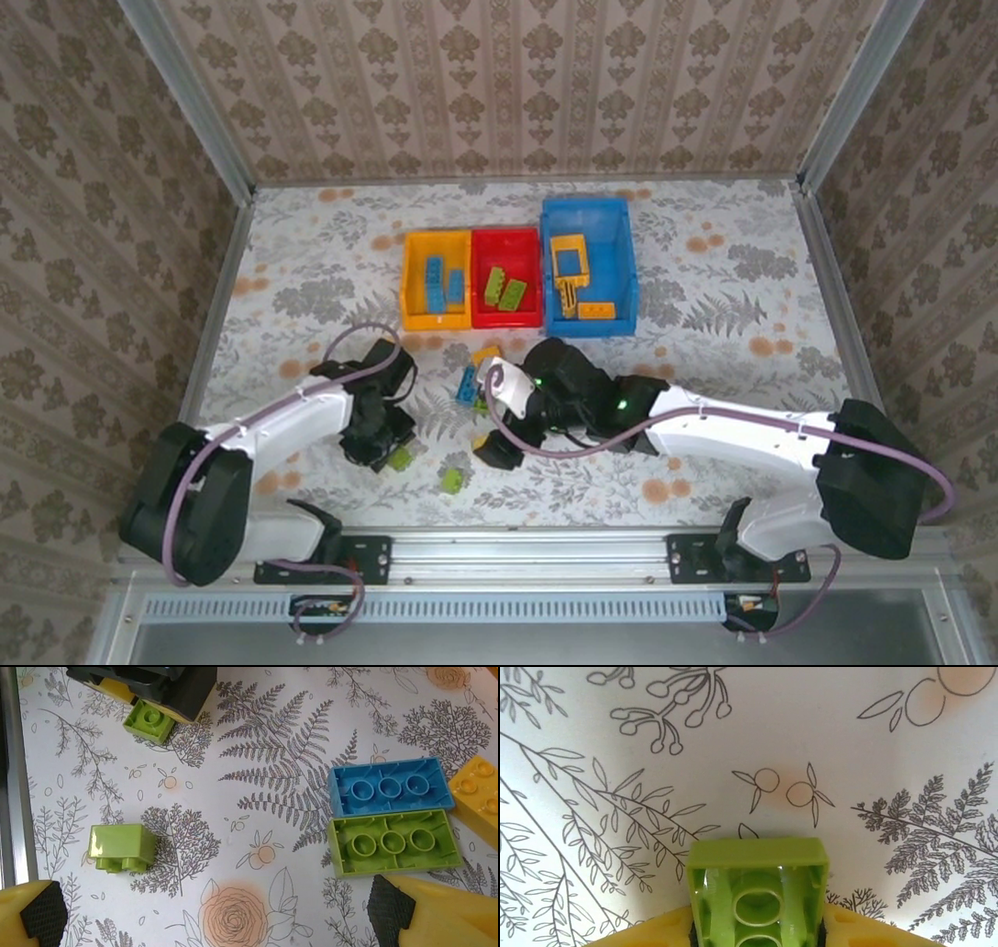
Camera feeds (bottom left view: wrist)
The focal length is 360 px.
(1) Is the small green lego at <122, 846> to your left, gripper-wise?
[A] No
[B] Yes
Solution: [B] Yes
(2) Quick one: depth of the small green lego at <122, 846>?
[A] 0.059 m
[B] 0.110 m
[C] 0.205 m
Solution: [C] 0.205 m
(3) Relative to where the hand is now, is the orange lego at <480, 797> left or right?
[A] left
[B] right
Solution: [B] right
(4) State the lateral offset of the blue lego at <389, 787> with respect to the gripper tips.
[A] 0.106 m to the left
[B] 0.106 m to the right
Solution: [B] 0.106 m to the right
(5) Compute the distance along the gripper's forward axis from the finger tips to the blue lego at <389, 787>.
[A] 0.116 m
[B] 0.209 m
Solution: [A] 0.116 m
